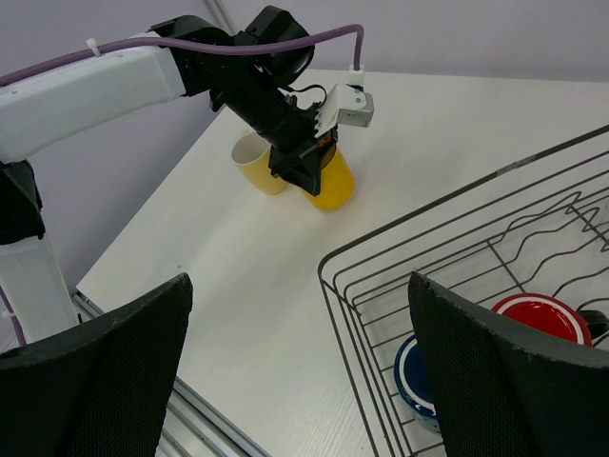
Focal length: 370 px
camera to the red mug located at x=538, y=319 distance pls
[m]
Answer:
Somewhere near 0.329 metres.
Quick one: depth of the rack located at x=381, y=249? [m]
Answer:
Its depth is about 0.551 metres.
Okay, how far behind the spot at pixel x=210, y=417 does the spot at pixel x=298, y=189 sit? [m]
Answer:
Looks like 0.173 metres.
Please determine how far apart the spot at pixel x=68, y=307 and the rack located at x=381, y=249 are. [m]
Answer:
Around 0.422 metres, point to point.
How far is the spot at pixel x=68, y=307 from where the picture was taken? [m]
Answer:
Somewhere near 0.456 metres.
Work out how far the spot at pixel x=358, y=240 is from the camera's viewpoint. [m]
Answer:
0.448 metres or so.
Check the photo: how much farther is the spot at pixel x=519, y=83 than the spot at pixel x=206, y=58? [m]
Answer:
My estimate is 0.261 metres.
